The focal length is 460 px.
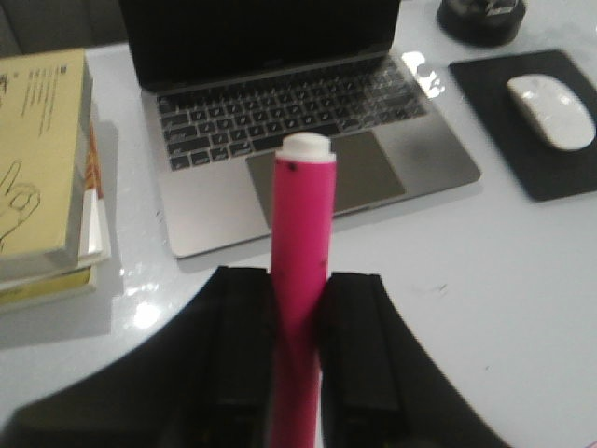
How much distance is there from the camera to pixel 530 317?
381mm

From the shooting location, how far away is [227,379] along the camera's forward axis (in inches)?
3.04

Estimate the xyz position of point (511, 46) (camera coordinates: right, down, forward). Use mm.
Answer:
(279, -206, 605)

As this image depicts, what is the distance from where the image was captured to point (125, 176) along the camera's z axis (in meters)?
0.444

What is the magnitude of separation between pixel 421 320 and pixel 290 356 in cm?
28.7

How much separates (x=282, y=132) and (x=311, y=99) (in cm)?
5.9

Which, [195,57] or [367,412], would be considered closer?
[367,412]

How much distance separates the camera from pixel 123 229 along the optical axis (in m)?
0.410

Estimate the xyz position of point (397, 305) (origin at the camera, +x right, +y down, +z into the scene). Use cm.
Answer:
(8.2, 8.5, 38.1)

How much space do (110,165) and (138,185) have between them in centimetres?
4.0

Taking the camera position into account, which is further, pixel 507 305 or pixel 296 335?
pixel 507 305

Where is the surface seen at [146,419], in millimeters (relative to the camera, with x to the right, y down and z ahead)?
(-20, 29, 61)

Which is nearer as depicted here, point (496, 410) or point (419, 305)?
point (496, 410)

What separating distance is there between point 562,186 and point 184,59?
16.22 inches

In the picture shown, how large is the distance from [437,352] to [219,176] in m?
0.245

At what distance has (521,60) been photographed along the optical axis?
0.585 m

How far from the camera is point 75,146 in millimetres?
369

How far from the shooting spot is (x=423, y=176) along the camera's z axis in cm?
45.4

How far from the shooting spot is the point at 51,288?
0.356 meters

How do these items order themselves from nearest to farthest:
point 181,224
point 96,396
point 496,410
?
point 96,396 < point 496,410 < point 181,224

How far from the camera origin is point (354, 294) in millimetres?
104

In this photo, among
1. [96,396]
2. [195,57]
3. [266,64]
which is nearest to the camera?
[96,396]

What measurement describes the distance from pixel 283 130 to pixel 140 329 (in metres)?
0.237
